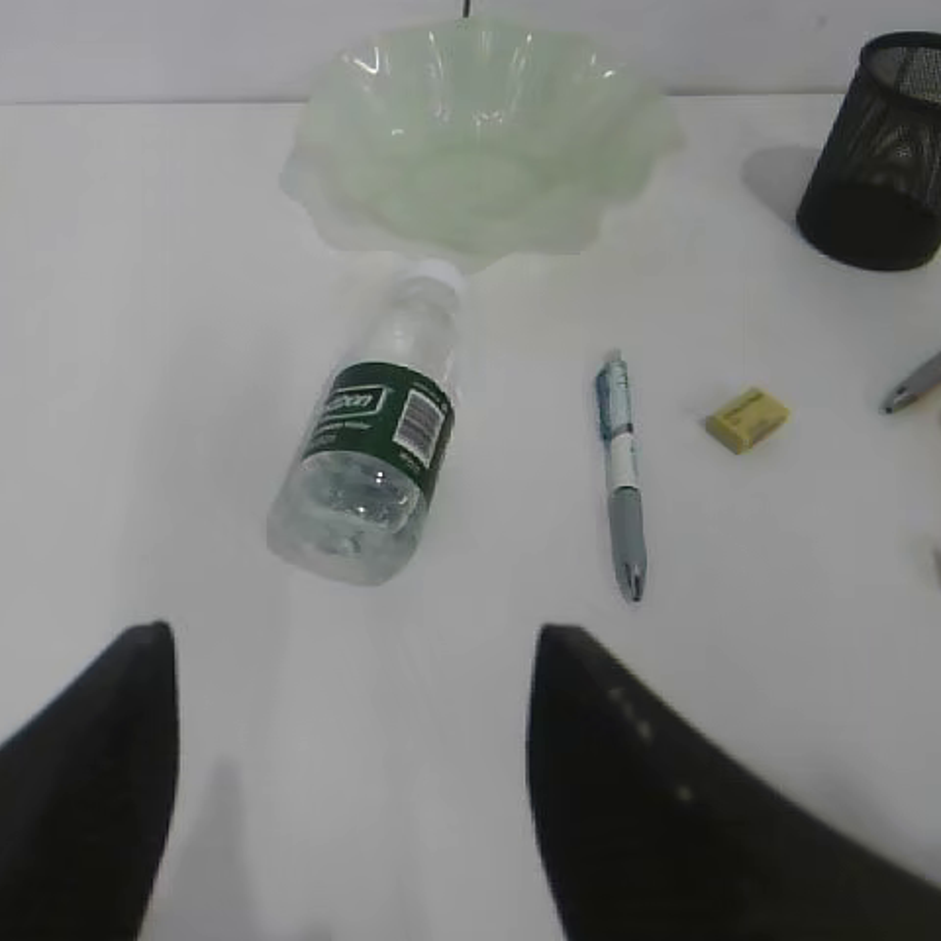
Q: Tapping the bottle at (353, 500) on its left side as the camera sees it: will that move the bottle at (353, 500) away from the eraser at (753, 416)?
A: no
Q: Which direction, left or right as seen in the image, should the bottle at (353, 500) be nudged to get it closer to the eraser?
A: right
